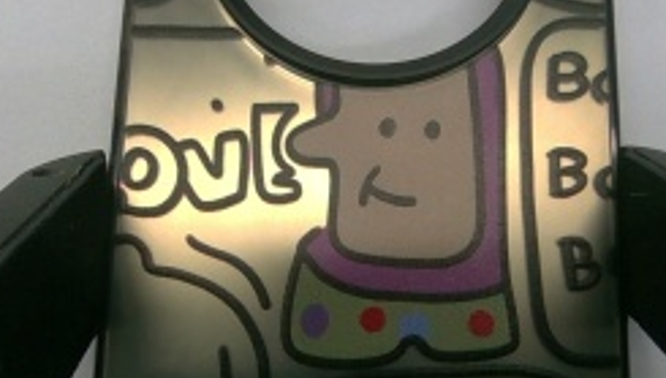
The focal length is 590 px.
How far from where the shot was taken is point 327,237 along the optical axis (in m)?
0.082

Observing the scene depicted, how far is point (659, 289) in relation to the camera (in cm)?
7.8

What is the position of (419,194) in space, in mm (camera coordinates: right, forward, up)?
(12, 83, -1)

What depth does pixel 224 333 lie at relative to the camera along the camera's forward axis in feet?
0.260

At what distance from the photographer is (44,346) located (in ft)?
0.216

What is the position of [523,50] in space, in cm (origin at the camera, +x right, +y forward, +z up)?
(2.8, 8.8, 2.0)

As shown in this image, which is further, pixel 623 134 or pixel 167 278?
pixel 623 134

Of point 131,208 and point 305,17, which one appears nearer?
point 131,208

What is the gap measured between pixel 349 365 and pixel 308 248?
0.65 inches

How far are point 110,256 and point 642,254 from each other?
0.073 meters

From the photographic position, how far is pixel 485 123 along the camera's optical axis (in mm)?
85

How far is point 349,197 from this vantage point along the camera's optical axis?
0.272ft

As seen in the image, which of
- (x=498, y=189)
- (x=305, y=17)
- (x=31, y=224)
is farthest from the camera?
(x=305, y=17)

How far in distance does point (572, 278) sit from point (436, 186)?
0.022 meters

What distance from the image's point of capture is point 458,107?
0.086 meters

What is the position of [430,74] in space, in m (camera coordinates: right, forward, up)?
(0.014, 0.086, 0.017)

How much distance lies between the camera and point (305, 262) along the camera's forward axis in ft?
0.266

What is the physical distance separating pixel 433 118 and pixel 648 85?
4.5 cm

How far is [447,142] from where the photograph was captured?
0.085 metres

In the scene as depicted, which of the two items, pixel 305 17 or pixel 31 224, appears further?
pixel 305 17

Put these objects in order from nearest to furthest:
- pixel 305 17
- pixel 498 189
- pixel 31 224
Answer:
pixel 31 224 < pixel 498 189 < pixel 305 17

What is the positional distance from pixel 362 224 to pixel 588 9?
49mm

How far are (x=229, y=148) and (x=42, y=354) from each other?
0.036m
